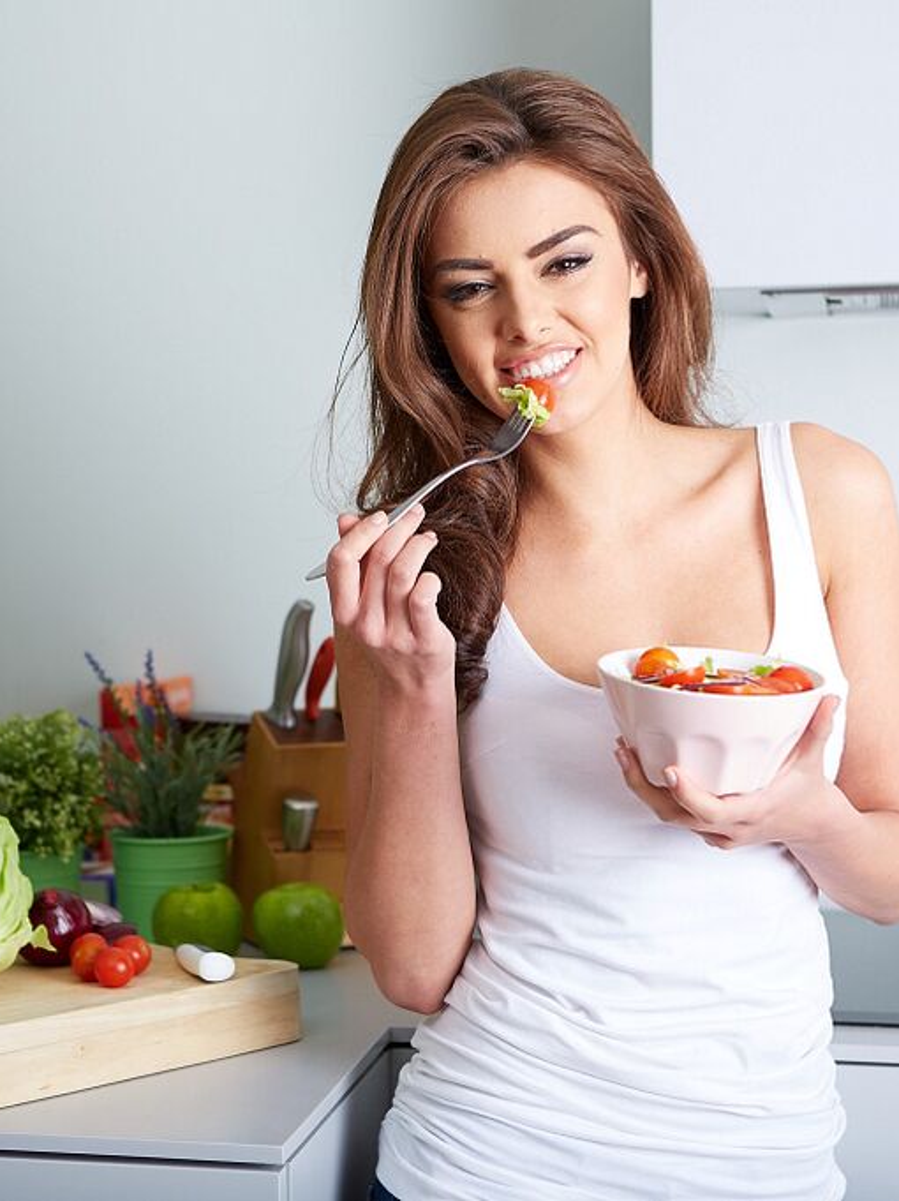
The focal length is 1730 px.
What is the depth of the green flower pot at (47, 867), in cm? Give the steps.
Edges: (21, 870), (82, 870)
True size ≈ 6.9 cm
Size in pixels = 82 − 21 = 61 px
Distance = focal length × true size / size in pixels = 1730 × 6.9 / 61 = 195.7 cm
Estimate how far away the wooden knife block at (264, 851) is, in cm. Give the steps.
Edges: (255, 713), (251, 937)
True size ≈ 25.3 cm
Size in pixels = √((255 − 251)² + (937 − 713)²) = 224 px
Distance = focal length × true size / size in pixels = 1730 × 25.3 / 224 = 195.4 cm
